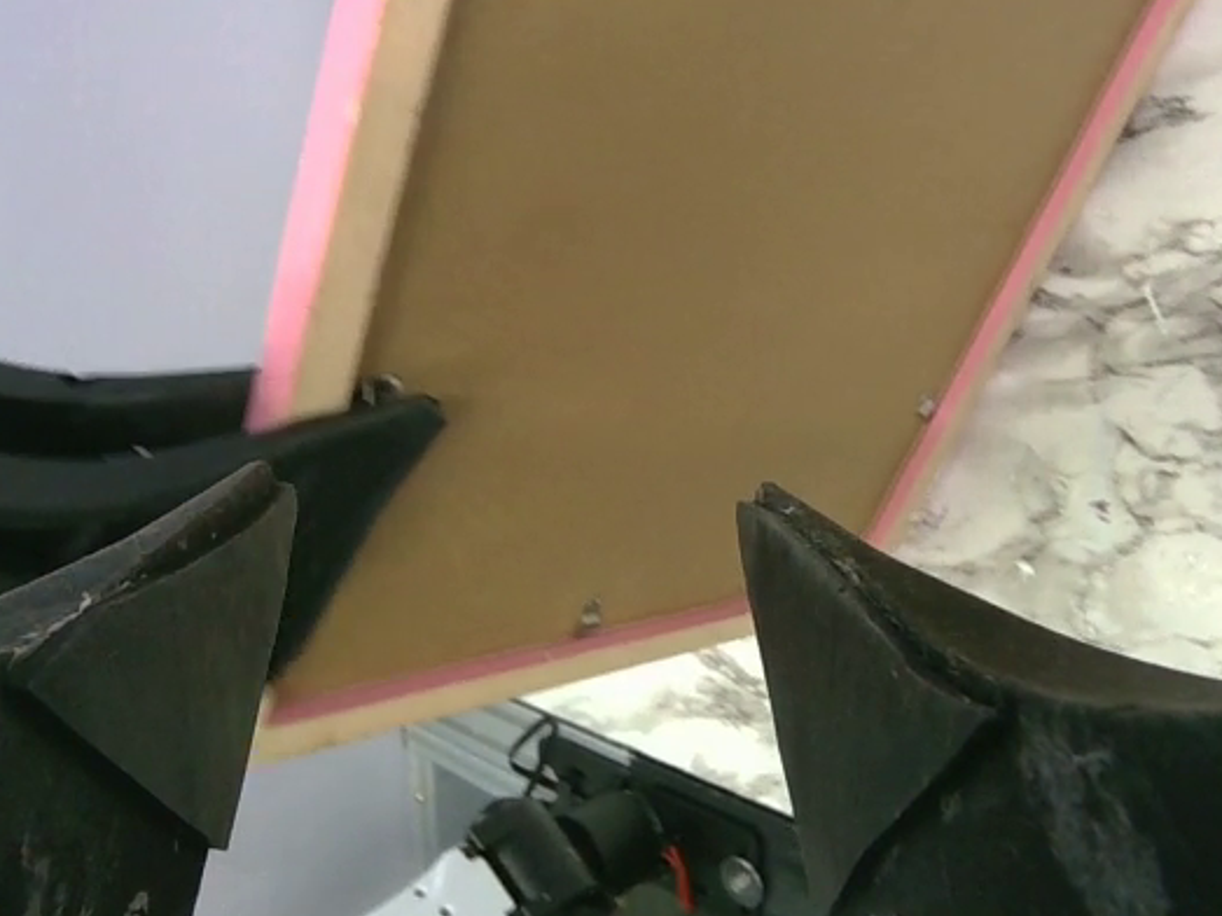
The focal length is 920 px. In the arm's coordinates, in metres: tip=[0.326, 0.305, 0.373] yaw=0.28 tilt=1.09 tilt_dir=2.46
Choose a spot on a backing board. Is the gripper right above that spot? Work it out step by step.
Backing board: at (760, 113)
Where the gripper would land: (1154, 394)
Error right in the picture ≈ -0.042 m
Error up in the picture ≈ 0.091 m
Picture right, in the arm's axes = (cos(yaw), sin(yaw)) = (cos(0.28), sin(0.28)) = (0.961, 0.276)
Picture up, in the arm's axes = (-sin(yaw), cos(yaw)) = (-0.276, 0.961)
Move = error right × picture right + error up × picture up = -0.042 × (0.961, 0.276) + 0.091 × (-0.276, 0.961) = (-0.065, 0.076) m
Goal = tip + move = (0.326, 0.305) + (-0.065, 0.076) = (0.261, 0.381) m
Distance to move = √((-0.065)² + 0.076²) = 0.100 m
Lined up (within 0.02 m)? 0.100 ≥ 0.02, so no
